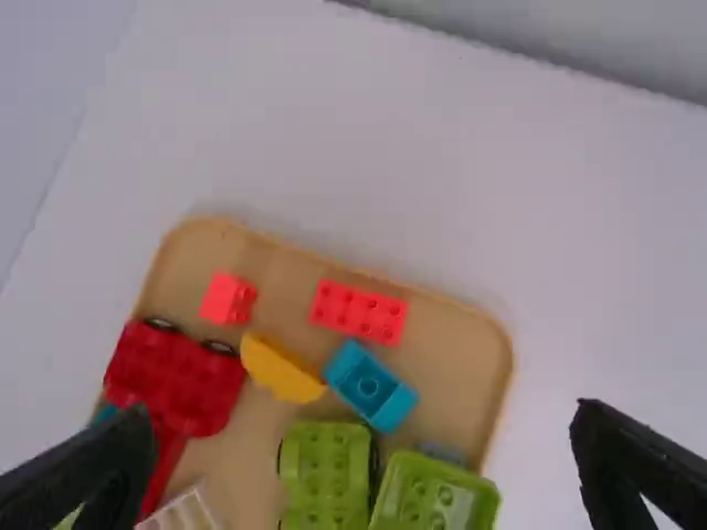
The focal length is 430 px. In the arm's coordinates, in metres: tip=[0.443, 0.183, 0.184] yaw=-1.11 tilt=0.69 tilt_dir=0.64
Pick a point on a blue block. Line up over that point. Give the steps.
Blue block: at (371, 387)
Spot straight below the gripper: (407, 386)
Error right in the picture: about -0.023 m
Error up in the picture: about 0.000 m
Picture right, in the arm's axes = (cos(yaw), sin(yaw)) = (cos(-1.11), sin(-1.11)) = (0.445, -0.896)
Picture up, in the arm's axes = (-sin(yaw), cos(yaw)) = (0.896, 0.445)
Move = error right * picture right + error up * picture up = -0.023 * (0.445, -0.896) + 0.000 * (0.896, 0.445) = (-0.010, 0.021) m
New position = tip + move = (0.443, 0.183) + (-0.010, 0.021) = (0.433, 0.204) m
Length of the move = sqrt((-0.010)^2 + 0.021^2) = 0.023 m
Lined up already (within 0.02 m)? 0.023 >= 0.02, so no
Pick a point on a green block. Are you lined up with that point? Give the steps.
Green block: at (435, 497)
Spot straight below the gripper: (407, 386)
Error right in the picture: about 0.016 m
Error up in the picture: about -0.063 m
Picture right, in the arm's axes = (cos(yaw), sin(yaw)) = (cos(-1.11), sin(-1.11)) = (0.445, -0.896)
Picture up, in the arm's axes = (-sin(yaw), cos(yaw)) = (0.896, 0.445)
Move = error right * picture right + error up * picture up = 0.016 * (0.445, -0.896) + (-0.063) * (0.896, 0.445) = (-0.049, -0.042) m
New position = tip + move = (0.443, 0.183) + (-0.049, -0.042) = (0.394, 0.141) m
Length of the move = sqrt((-0.049)^2 + (-0.042)^2) = 0.065 m
Lined up (within 0.02 m)? 0.065 >= 0.02, so no
